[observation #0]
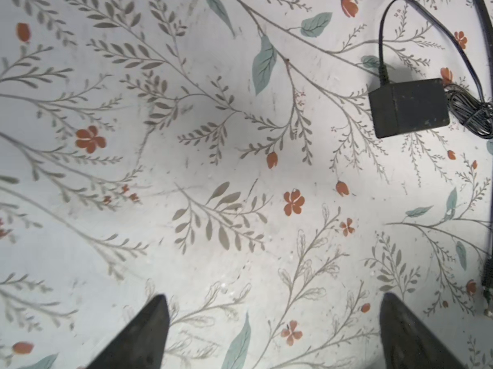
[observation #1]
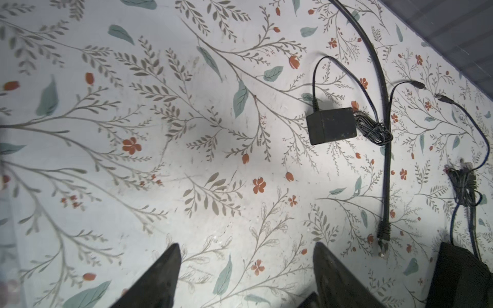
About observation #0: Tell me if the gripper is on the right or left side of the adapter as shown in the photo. left
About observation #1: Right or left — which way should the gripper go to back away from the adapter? left
